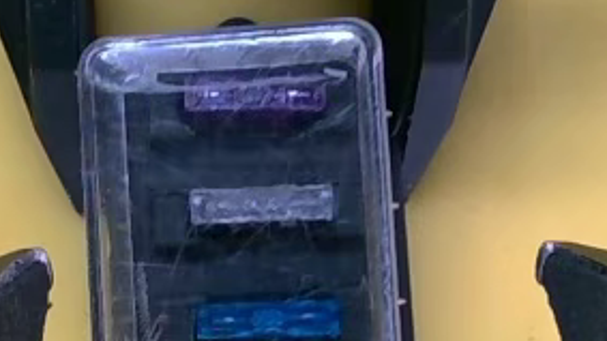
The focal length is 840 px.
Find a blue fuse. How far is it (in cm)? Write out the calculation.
Position in the image: (273, 318)
Edge pixels: (195, 322), (341, 319)
Span in pixels = √((341 − 195)² + (322 − 319)²) = 146 px
Actual span ≈ 2.0 cm
Distance = focal length × actual span ÷ span in pixels = 840 × 2.0 ÷ 146 = 11.5 cm
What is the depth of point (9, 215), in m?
0.14
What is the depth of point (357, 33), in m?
0.11
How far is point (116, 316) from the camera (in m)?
0.12
